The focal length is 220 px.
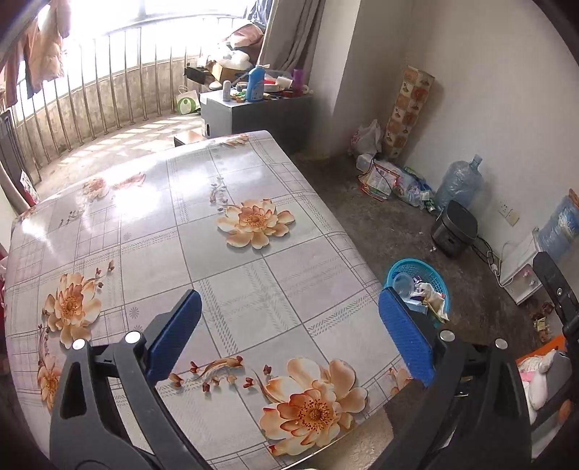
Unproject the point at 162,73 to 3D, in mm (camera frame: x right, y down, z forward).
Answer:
(-1211, -1473, 1443)

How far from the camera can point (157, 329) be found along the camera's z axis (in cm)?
7.0

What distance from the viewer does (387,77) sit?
1.187 meters

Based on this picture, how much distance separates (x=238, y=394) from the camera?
0.171 meters

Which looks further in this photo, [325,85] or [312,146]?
[312,146]

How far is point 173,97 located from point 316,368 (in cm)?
242.0

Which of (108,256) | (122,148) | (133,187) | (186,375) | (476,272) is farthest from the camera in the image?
(122,148)

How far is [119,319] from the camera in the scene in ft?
0.630

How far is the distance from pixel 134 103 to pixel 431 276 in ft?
8.366

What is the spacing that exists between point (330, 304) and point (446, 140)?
61.17 inches

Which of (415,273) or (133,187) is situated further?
(415,273)

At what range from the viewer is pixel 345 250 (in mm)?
321

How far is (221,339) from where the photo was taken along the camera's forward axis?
21.0cm

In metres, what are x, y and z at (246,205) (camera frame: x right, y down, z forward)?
(-0.070, -0.039, 0.350)

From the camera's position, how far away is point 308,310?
0.815ft

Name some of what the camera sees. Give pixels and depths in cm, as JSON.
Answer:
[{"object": "counter", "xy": [232, 282], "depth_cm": 25.9}, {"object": "blue basket", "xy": [440, 280], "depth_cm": 62.6}]

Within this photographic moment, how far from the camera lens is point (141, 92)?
1.448 meters

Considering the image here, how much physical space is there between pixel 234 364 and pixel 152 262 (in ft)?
0.558
